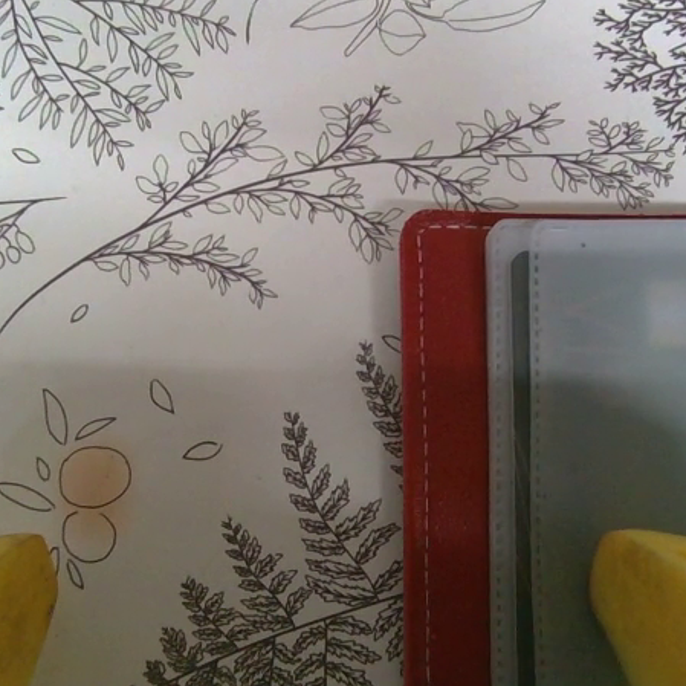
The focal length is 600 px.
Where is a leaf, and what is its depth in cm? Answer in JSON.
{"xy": [488, 11], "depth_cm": 11.8}
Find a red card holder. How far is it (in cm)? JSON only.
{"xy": [443, 243], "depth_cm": 10.1}
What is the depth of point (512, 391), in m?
0.095
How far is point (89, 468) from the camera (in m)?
0.105
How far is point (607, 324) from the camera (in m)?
0.095
